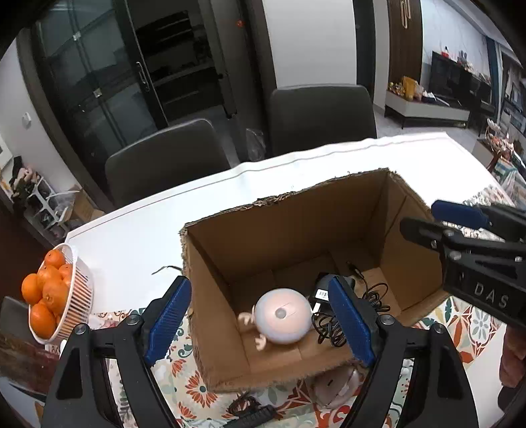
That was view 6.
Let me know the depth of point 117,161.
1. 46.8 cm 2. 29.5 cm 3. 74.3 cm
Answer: 1. 46.8 cm
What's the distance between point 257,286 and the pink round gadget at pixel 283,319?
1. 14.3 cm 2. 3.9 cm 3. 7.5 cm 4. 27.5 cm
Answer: 3. 7.5 cm
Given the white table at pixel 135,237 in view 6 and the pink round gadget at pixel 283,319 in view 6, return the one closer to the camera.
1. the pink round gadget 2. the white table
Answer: 1. the pink round gadget
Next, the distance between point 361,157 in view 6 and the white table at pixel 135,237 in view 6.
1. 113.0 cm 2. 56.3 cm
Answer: 2. 56.3 cm
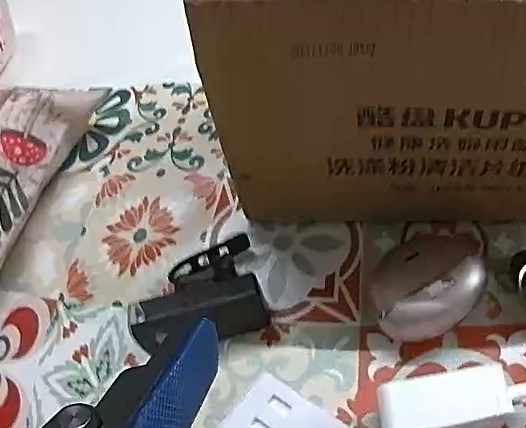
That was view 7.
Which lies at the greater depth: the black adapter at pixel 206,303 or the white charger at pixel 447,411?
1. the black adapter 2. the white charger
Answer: 1. the black adapter
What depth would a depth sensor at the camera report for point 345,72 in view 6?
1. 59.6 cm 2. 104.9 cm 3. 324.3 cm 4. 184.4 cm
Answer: 2. 104.9 cm
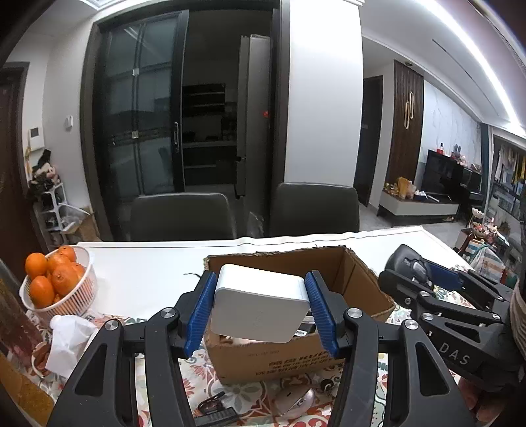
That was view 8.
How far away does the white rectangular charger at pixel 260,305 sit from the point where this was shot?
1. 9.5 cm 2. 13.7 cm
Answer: 1. 9.5 cm
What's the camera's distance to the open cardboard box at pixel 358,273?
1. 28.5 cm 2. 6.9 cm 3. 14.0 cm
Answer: 1. 28.5 cm
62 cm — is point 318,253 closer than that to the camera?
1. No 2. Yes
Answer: 2. Yes
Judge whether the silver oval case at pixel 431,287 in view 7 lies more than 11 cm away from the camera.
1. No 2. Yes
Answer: 2. Yes
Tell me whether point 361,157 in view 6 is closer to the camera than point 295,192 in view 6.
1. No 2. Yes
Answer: 1. No
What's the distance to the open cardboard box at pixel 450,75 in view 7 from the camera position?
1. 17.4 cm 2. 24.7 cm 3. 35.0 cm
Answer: 1. 17.4 cm
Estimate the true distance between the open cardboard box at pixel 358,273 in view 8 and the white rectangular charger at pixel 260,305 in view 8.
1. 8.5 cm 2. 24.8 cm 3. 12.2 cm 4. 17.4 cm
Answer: 2. 24.8 cm
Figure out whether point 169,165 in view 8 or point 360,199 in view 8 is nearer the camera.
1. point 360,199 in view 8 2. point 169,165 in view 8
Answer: 2. point 169,165 in view 8
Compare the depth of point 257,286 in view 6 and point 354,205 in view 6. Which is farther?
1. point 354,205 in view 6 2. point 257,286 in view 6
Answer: 2. point 257,286 in view 6
